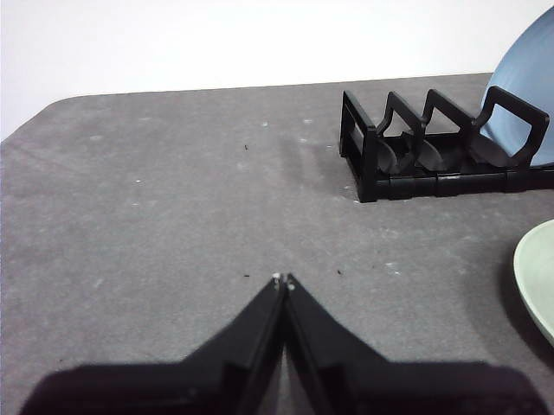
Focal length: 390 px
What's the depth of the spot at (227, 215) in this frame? 38.1 centimetres
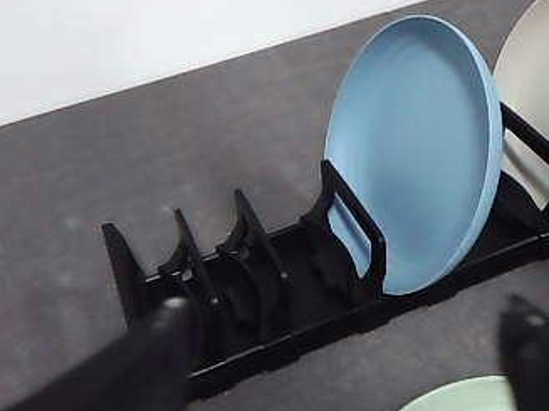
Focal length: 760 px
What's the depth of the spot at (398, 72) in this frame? 57.4 centimetres
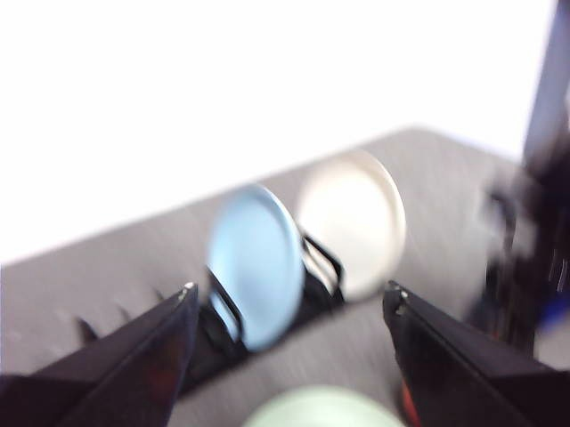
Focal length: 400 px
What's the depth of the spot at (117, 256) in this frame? 72.6 centimetres
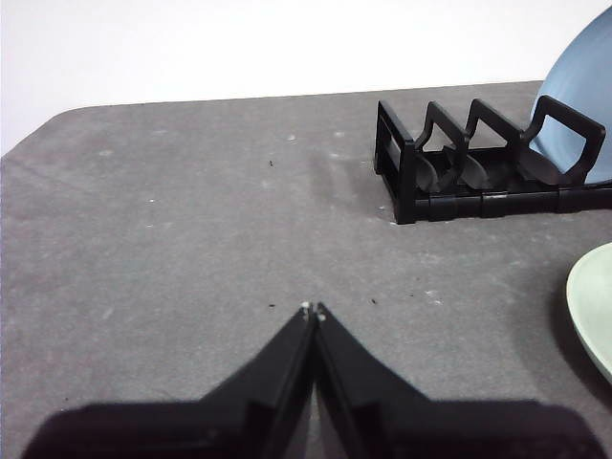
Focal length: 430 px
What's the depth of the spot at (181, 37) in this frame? 68.8 centimetres
